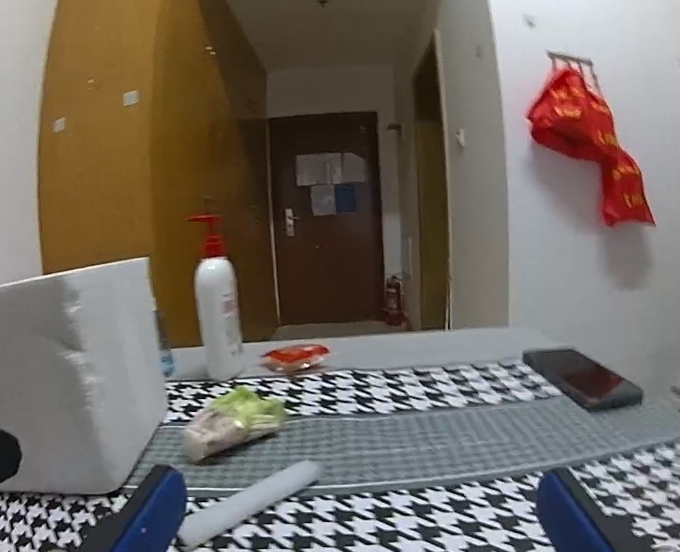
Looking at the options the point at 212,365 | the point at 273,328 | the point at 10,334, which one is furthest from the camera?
the point at 273,328

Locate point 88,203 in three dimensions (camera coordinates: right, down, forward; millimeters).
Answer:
(-991, -326, 1447)

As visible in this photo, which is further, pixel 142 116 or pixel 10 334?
pixel 142 116

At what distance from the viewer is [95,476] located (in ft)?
0.776

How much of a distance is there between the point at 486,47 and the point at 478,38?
0.319 ft

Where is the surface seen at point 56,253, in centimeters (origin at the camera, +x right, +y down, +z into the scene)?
(-117.4, -14.4, 147.1)

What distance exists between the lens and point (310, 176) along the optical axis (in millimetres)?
3917

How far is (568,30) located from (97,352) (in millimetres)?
1765

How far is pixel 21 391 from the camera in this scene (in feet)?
0.716

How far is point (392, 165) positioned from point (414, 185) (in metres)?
1.008

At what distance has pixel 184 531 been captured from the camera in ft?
0.644

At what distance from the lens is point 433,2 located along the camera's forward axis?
2.005 m

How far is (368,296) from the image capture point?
402.4cm

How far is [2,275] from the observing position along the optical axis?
3.976ft

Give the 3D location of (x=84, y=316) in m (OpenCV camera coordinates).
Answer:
(-0.173, 0.021, 0.246)

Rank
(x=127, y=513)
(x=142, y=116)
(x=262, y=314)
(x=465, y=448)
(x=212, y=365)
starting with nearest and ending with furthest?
(x=127, y=513) < (x=465, y=448) < (x=212, y=365) < (x=142, y=116) < (x=262, y=314)

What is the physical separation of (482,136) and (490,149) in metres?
0.101

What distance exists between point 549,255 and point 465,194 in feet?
1.956

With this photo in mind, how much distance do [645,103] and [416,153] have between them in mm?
1730

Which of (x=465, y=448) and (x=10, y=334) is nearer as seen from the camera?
(x=10, y=334)

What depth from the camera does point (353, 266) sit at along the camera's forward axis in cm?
399.8

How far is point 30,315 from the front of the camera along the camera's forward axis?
21.9cm

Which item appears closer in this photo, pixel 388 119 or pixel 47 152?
pixel 47 152
